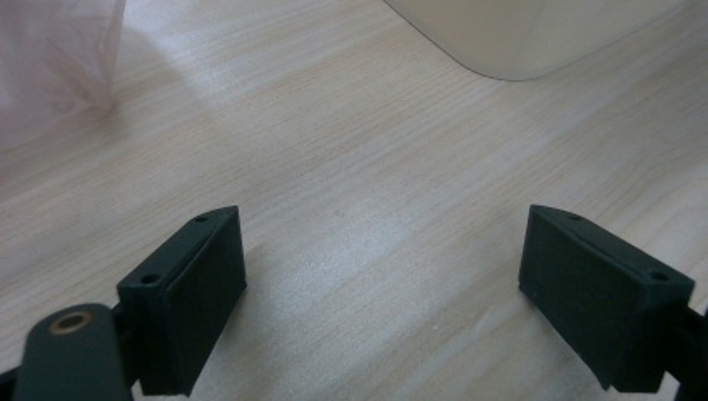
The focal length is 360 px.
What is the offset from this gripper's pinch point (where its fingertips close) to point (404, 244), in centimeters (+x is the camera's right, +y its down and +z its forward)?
(0.6, 0.6, -0.4)

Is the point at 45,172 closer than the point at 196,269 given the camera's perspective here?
No

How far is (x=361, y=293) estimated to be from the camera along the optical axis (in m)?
0.10

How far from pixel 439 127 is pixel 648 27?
11.5cm

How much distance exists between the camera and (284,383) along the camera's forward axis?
3.60 inches

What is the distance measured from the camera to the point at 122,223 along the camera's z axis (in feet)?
0.37

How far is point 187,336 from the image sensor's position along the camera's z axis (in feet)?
0.22

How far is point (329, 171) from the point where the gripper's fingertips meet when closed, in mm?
26

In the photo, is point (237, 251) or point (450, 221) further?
point (450, 221)

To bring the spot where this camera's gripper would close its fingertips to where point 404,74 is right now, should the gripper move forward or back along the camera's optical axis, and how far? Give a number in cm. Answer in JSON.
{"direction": "forward", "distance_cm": 3.2}

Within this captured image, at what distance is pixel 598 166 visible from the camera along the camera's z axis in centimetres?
12.4

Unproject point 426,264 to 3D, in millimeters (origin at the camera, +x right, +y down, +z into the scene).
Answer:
(21, 19, 107)

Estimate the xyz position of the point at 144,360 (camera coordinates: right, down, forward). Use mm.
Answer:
(-37, 28, 63)

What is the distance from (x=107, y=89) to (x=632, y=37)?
0.715 feet

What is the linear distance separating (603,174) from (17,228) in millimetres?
190

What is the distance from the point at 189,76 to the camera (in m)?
0.14

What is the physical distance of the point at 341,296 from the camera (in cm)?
10.2

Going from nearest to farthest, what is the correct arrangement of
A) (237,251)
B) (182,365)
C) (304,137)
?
(182,365) → (237,251) → (304,137)

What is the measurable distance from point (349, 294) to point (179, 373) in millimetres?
49

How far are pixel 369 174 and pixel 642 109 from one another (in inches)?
4.28

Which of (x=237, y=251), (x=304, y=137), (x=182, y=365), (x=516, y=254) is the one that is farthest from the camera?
(x=304, y=137)

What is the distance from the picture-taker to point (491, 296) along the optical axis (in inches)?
4.03

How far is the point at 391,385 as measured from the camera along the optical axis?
91 millimetres

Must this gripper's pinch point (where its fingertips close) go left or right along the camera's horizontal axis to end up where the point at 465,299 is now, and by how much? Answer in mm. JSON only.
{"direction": "right", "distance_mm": 22}

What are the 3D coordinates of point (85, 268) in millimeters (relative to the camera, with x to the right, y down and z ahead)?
(-79, 20, 105)

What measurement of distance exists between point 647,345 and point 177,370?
82 mm
